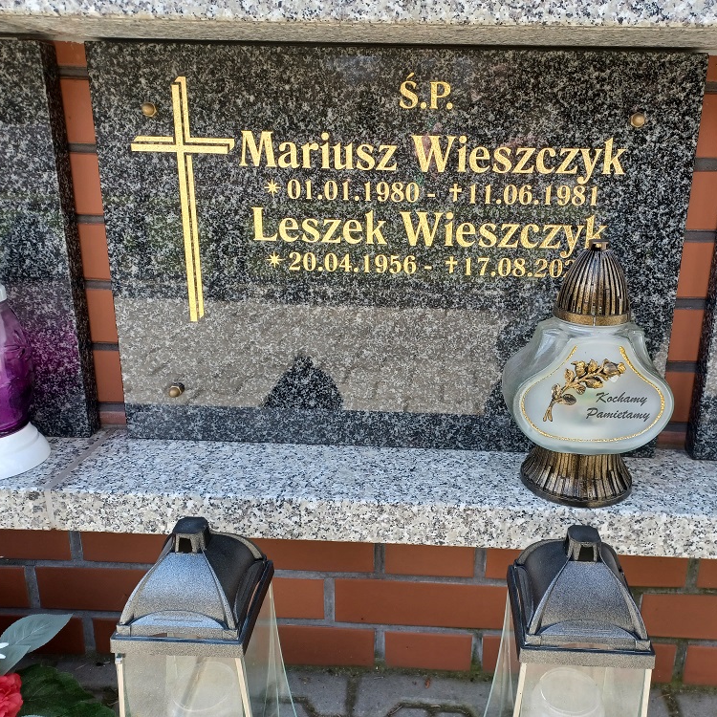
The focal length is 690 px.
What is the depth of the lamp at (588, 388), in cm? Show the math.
Edges: (595, 238), (593, 507)
Real size ≈ 26.8 cm
Size in the image = √((595 - 593)² + (507 - 238)²) = 269 px
Depth = focal length · real size / size in the image = 690 · 26.8 / 269 = 68.7 cm
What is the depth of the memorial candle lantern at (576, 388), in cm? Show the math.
Edges: (595, 238), (593, 506)
Real size ≈ 26.8 cm
Size in the image = √((595 - 593)² + (506 - 238)²) = 268 px
Depth = focal length · real size / size in the image = 690 · 26.8 / 268 = 69.0 cm
